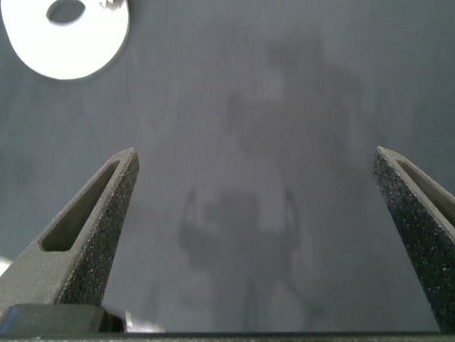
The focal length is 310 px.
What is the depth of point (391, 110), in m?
0.333
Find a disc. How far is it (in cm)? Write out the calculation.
Pixel: (62, 52)
Endpoints: (9, 39), (123, 39)
Size in the image = 123 − 9 = 114 px
Physical size ≈ 12.5 cm
Distance = focal length × physical size / size in the image = 310 × 12.5 / 114 = 34.0 cm
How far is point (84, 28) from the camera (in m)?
0.334
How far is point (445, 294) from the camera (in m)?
0.083
